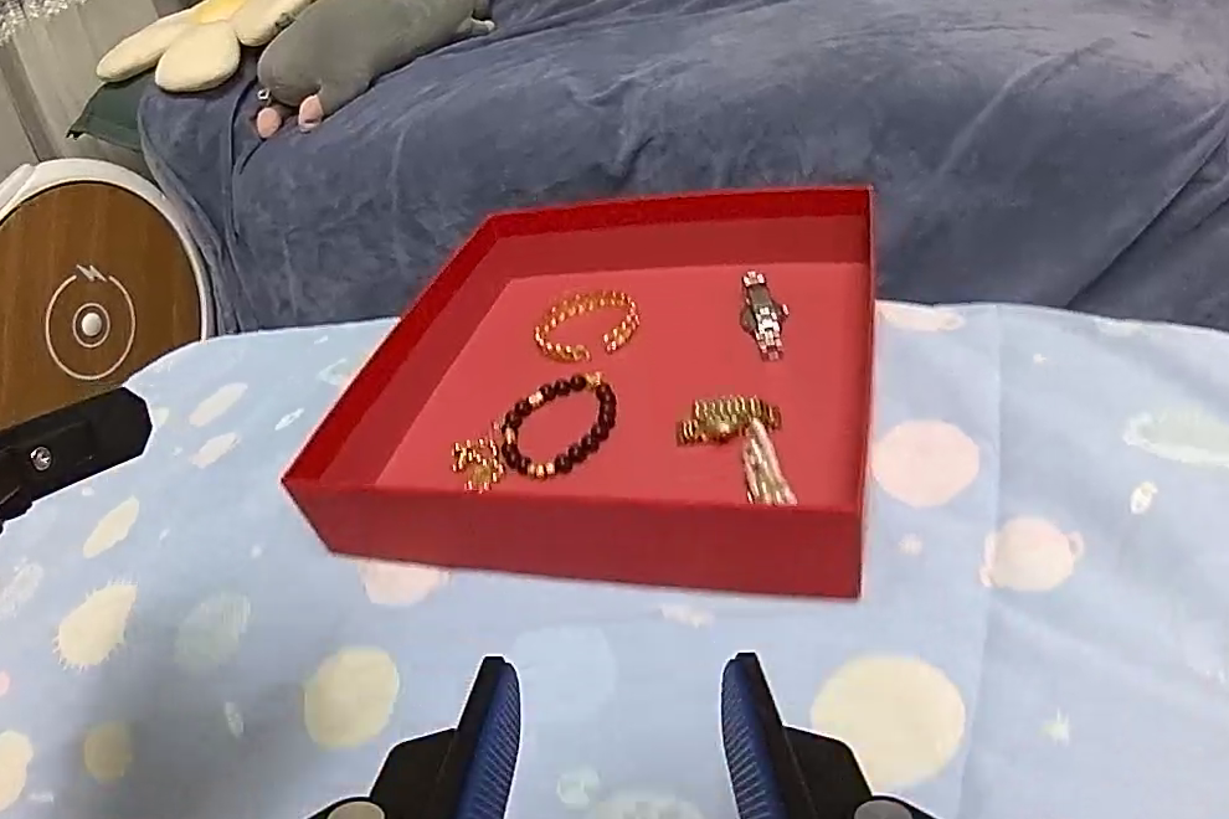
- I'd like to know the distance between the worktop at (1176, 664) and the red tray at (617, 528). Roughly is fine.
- 20 centimetres
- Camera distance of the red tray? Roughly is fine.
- 26 centimetres
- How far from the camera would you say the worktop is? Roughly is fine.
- 20 centimetres
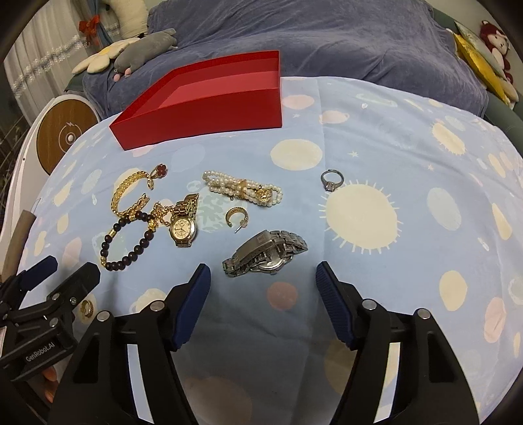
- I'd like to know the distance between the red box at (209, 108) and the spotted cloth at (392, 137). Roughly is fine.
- 21 centimetres
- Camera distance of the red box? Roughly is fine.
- 20 centimetres
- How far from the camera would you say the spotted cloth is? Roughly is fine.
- 19 centimetres
